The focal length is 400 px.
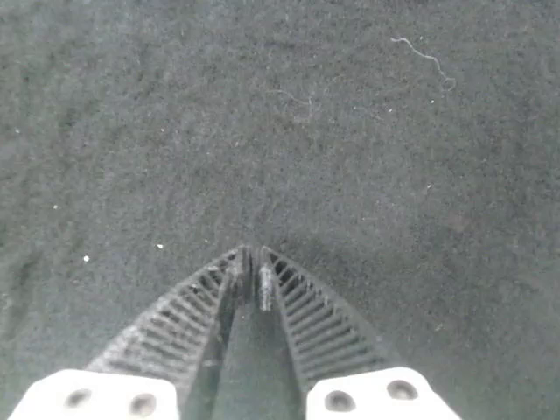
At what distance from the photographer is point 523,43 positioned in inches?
6.47

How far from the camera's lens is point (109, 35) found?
16.0cm

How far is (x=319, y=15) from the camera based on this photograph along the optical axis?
16.2 centimetres

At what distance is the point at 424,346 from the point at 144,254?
0.106m

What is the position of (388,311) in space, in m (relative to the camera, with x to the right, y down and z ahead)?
(0.041, 0.038, 0.143)

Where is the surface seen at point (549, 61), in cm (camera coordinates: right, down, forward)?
(11.3, -6.0, 16.4)

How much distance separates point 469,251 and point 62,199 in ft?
0.523

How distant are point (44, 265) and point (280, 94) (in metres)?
0.113

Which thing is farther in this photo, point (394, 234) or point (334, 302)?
point (394, 234)

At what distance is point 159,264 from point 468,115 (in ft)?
0.443

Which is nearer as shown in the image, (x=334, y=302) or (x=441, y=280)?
(x=334, y=302)

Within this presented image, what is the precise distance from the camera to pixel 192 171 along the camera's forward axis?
15.6 centimetres

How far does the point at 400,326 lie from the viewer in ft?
0.464

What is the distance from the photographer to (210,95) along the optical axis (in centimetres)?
16.0

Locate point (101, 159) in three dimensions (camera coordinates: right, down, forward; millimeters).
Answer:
(-69, -18, 158)

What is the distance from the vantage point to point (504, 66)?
16.4 cm

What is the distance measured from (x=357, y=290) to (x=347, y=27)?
105 mm

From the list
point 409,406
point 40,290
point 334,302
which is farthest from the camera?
point 40,290

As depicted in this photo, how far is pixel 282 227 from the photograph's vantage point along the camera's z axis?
15.0 cm

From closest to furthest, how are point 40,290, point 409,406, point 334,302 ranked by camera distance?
point 409,406 < point 334,302 < point 40,290

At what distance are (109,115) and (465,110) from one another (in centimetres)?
14.3

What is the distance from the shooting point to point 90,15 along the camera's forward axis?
0.527 ft
